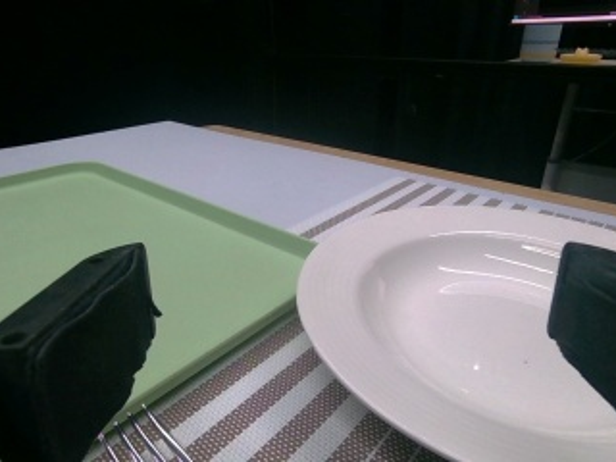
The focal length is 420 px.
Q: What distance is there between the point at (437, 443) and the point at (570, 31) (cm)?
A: 165.7 cm
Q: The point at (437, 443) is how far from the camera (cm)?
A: 12.1 cm
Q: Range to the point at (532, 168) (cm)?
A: 164.3 cm
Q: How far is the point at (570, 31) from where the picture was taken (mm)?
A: 1363 mm
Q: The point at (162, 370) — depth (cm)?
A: 19.3 cm
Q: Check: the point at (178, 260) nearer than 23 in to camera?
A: Yes
